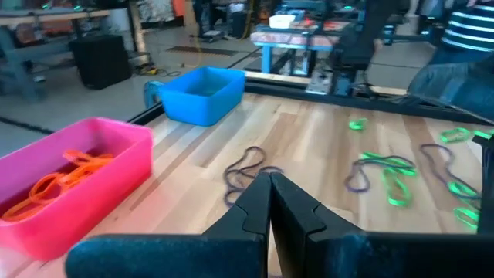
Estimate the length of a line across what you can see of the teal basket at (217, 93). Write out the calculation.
True size ≈ 18.2 cm
Edge pixels: (159, 92), (240, 99)
Size in pixels = √((240 − 159)² + (99 − 92)²) = 81 px
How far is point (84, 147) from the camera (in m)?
0.38
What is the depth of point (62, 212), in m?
0.24
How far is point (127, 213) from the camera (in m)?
0.31
